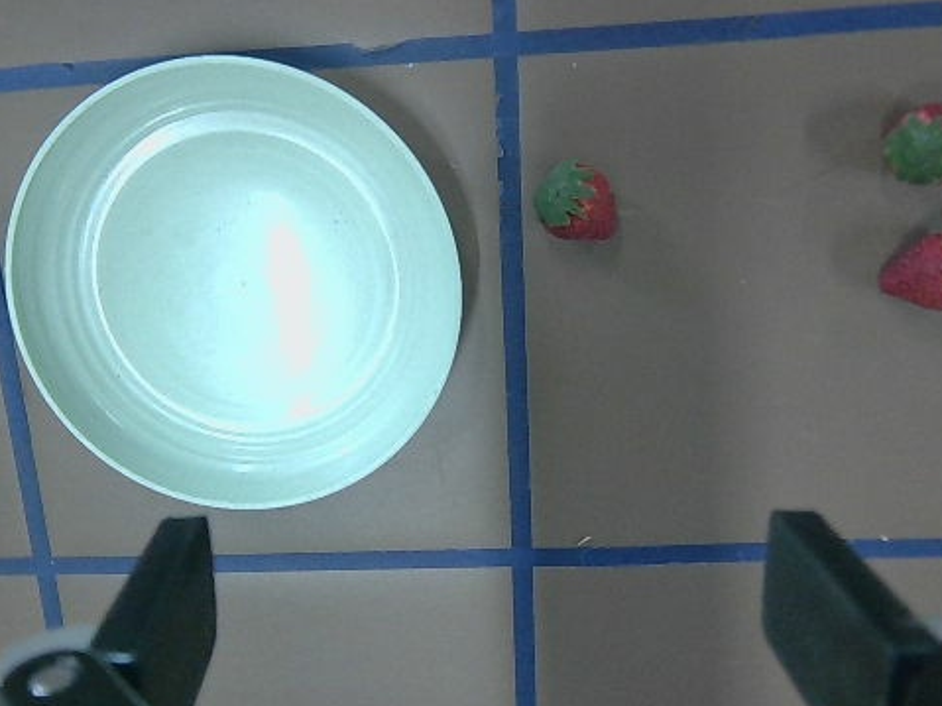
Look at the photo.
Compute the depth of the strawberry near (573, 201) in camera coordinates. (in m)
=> 0.367 meters
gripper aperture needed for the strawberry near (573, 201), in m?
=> 0.033 meters
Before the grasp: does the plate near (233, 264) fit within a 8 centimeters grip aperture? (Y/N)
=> N
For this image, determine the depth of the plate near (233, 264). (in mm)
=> 408 millimeters
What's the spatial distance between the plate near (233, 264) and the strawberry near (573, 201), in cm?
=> 15.1 centimeters
